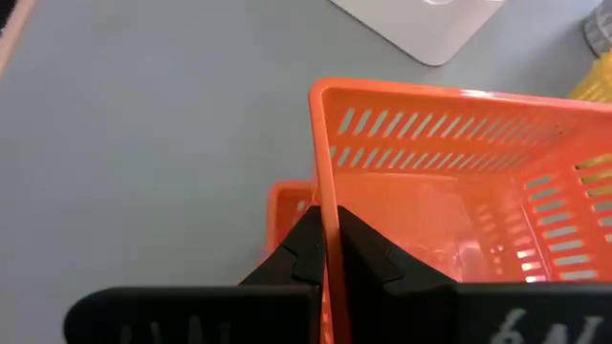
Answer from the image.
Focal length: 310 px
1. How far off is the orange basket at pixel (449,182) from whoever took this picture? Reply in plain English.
Measured from the camera, the orange basket at pixel (449,182) is 18.2 centimeters away.
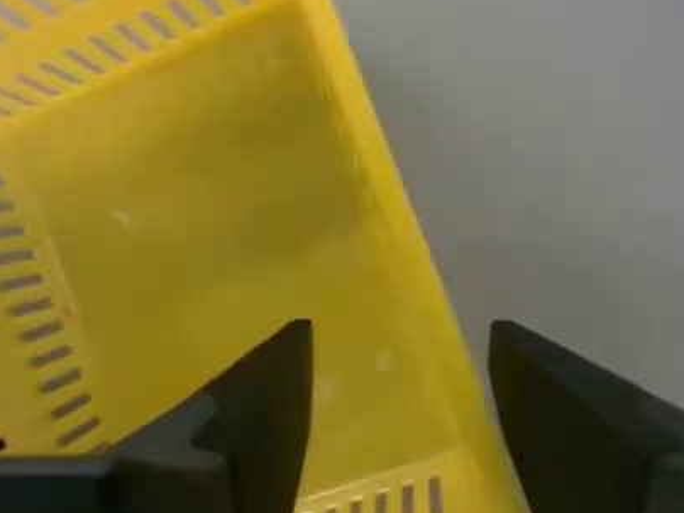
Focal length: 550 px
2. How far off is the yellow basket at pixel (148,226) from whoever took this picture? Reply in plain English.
Measured from the camera, the yellow basket at pixel (148,226) is 15.5 centimeters away.
